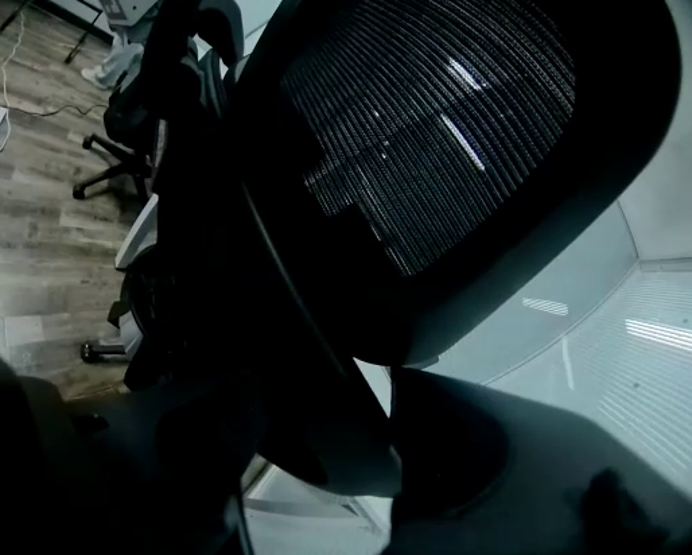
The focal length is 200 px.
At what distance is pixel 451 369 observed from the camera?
0.841 metres

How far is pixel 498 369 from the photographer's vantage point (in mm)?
788

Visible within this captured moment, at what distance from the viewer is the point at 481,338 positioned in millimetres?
815

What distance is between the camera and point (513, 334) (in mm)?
779

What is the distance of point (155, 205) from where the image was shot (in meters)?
0.517

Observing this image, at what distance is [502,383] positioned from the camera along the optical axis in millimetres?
733

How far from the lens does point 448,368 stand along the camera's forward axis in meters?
0.844
